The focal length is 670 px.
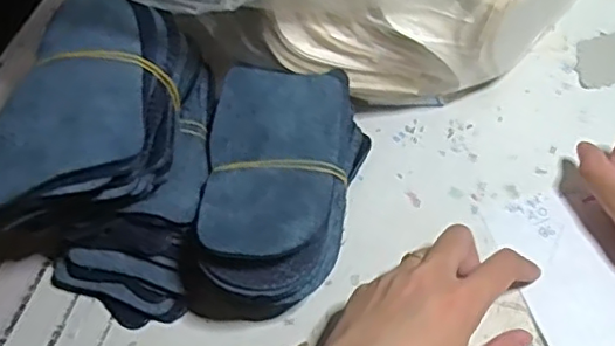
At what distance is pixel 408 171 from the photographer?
0.433 m

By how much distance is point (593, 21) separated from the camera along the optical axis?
48.4 centimetres

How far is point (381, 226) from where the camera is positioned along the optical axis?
413 millimetres

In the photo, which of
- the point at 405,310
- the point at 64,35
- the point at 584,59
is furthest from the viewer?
the point at 584,59

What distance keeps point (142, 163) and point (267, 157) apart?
0.072m

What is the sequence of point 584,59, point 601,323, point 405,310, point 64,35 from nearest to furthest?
point 405,310 → point 601,323 → point 64,35 → point 584,59

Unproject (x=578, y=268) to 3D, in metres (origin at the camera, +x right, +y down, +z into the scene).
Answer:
(0.155, 0.055, 0.372)

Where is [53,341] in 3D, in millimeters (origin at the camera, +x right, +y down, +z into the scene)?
(-145, 97, 398)

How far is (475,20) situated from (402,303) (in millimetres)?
169

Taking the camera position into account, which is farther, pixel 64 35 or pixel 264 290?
pixel 64 35

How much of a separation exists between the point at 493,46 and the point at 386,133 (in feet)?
0.313

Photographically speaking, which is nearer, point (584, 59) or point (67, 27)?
point (67, 27)

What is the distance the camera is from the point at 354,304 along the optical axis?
1.108 ft

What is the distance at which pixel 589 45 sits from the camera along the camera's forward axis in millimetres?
474

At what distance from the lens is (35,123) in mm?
346

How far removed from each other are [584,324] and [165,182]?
0.243m

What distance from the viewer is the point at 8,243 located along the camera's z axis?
0.425 metres

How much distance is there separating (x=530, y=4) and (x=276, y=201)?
0.625ft

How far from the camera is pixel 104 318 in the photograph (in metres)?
0.403

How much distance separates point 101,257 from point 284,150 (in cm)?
12.3

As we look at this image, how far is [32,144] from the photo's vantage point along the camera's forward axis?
0.335m

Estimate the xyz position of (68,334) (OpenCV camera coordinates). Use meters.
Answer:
(-0.137, 0.093, 0.400)
